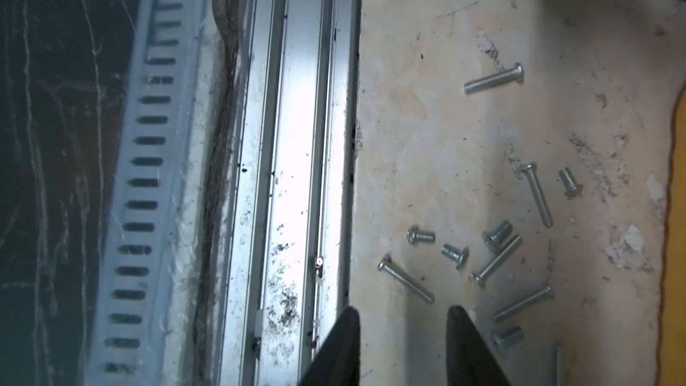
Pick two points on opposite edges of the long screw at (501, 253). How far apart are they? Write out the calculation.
Real span ~ 3.2 cm
Edges: (476, 281), (518, 235)
Span in pixels = sqrt((518 - 476)**2 + (281 - 235)**2) = 62 px
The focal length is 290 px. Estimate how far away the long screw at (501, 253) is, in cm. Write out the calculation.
Depth = focal length * real span / span in pixels = 290 * 3.2 / 62 = 15.0 cm
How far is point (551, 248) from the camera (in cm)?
15.4
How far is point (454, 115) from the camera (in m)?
0.165
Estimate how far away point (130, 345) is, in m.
0.150
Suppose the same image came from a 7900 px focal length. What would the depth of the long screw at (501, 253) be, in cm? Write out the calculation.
Depth = focal length * real span / span in pixels = 7900 * 3.2 / 62 = 407.7 cm
